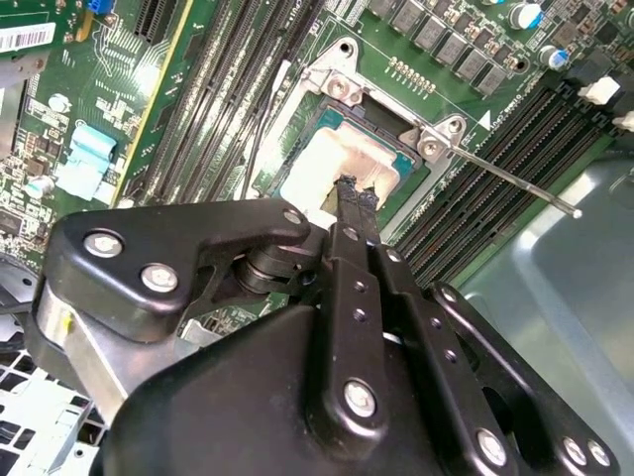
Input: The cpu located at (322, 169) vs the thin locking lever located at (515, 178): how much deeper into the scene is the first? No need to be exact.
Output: 2 inches
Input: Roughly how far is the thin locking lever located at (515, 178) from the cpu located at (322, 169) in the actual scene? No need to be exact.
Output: 3 inches
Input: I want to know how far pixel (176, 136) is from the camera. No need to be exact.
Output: 7 inches
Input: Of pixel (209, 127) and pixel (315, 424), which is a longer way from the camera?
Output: pixel (209, 127)
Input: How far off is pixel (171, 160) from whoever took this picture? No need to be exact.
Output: 7 inches
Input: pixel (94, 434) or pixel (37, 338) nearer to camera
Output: pixel (37, 338)
